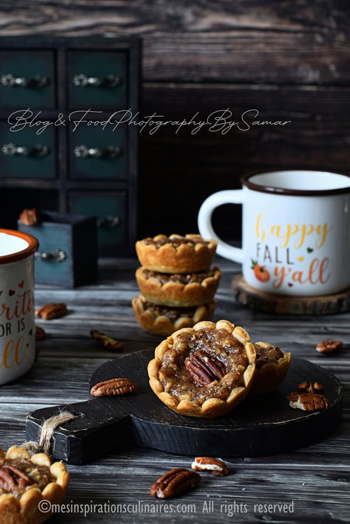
How far does the camera sit from the pecan half at pixel (175, 483), in mm? Roughly is fine. Just the number.
584
From this vantage point, how far off is the small black wooden box at pixel (64, 249), in mm? Roughly is fine. Just the number.
941
Camera-to-twine loop on handle range, in mm? Roughly is fine. Just the number.
613
What's the camera depth reading for the mini pecan tart at pixel (204, 369), in mm? Roughly is fine. Just the number.
639
Depth of the black wooden cutting board at pixel (181, 430) from the viewer, in mm? Roughly is fine. Just the number.
621
Which is the closer of the two, pixel (244, 56) or pixel (135, 404)?
pixel (135, 404)
Work out how far the small black wooden box at pixel (64, 249) is from the black wooden cutting board at pixel (181, 430). Answer in mm. Roughly is fine. Just the number.
354
Let me know the depth of pixel (278, 141). Answer in mm. Roughly is fine. Just the number.
1126
